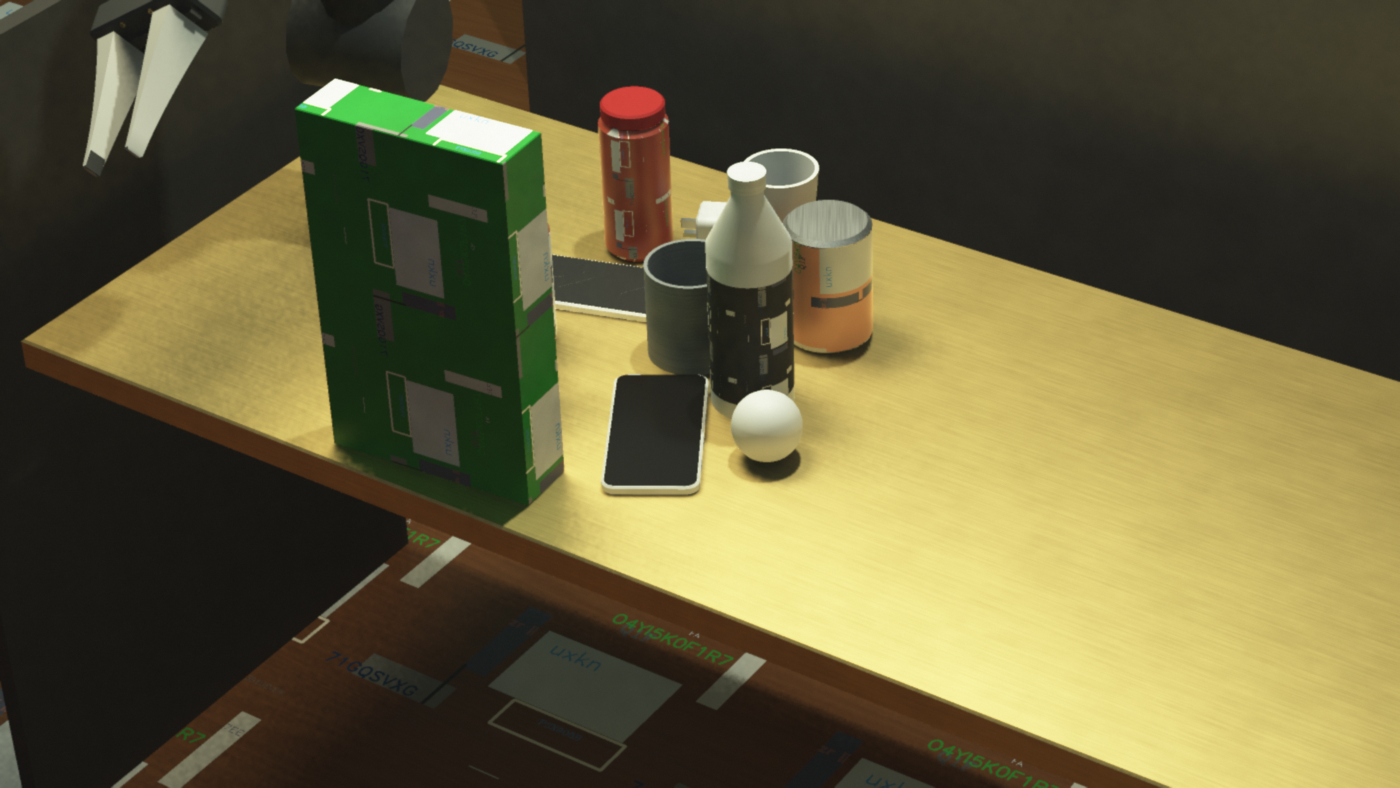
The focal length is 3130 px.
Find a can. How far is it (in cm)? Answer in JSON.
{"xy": [831, 276], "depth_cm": 256.0}
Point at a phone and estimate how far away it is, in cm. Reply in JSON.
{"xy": [655, 435], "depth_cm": 250.3}
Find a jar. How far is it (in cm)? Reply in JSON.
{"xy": [635, 172], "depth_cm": 268.2}
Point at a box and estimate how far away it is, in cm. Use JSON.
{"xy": [433, 288], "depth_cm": 237.3}
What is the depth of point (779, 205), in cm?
263.1
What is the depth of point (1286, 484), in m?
2.435
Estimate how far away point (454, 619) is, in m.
3.305
